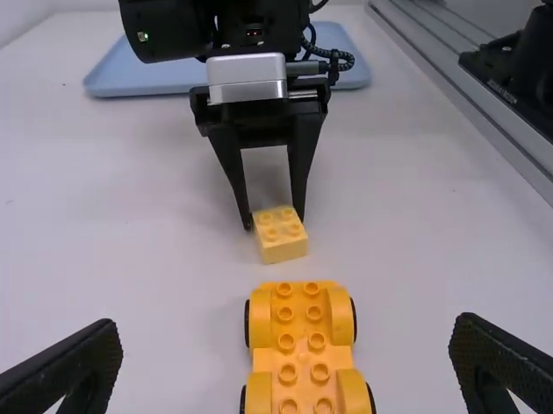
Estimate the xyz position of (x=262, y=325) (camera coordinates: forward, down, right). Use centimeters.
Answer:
(17.9, 6.2, -0.8)

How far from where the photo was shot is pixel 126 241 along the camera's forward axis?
10.35 inches

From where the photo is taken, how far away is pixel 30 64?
1.746 feet

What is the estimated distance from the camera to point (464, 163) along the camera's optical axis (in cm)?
33.5

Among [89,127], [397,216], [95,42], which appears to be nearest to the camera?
[397,216]

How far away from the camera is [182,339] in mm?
205

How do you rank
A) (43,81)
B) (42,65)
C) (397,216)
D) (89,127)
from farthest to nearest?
(42,65) → (43,81) → (89,127) → (397,216)

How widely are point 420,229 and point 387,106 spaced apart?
0.213 meters

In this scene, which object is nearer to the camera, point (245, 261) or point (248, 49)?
point (248, 49)

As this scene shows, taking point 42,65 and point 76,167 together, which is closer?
point 76,167

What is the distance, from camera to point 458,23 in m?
0.566

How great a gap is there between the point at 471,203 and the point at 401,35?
0.431 m

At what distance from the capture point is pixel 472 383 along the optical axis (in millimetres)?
83

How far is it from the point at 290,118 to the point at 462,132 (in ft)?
0.789

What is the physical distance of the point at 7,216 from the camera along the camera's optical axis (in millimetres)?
286

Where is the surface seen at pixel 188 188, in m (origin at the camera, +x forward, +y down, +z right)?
(0.310, -0.017, -0.079)

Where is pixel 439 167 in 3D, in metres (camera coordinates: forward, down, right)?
(0.330, -0.039, 0.159)

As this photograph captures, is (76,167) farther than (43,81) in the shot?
No

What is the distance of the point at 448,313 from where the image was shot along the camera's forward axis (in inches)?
8.45

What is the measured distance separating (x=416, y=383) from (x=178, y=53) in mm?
253

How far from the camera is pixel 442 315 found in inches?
8.43

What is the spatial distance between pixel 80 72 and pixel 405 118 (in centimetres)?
46.4

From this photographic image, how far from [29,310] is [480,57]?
0.505m
